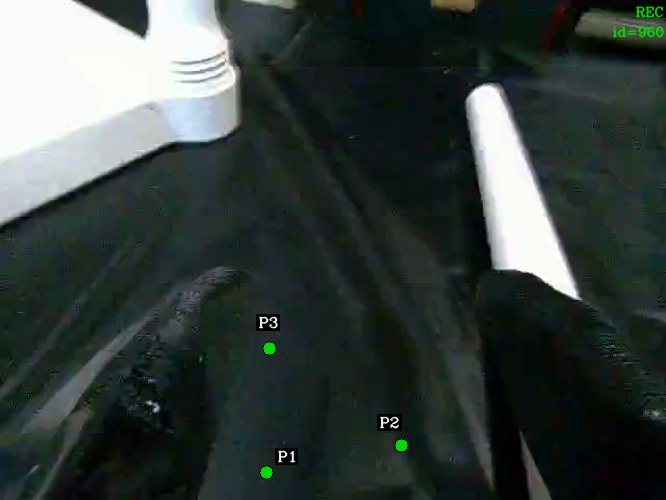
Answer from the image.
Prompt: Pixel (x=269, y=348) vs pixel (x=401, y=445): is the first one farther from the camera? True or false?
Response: true

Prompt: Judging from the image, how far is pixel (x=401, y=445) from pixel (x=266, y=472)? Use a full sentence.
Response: From pixel (x=401, y=445) to pixel (x=266, y=472) it is 5.7 cm.

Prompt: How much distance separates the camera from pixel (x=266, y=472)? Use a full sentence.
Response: The estimated depth of pixel (x=266, y=472) from the camera is 13.3 cm.

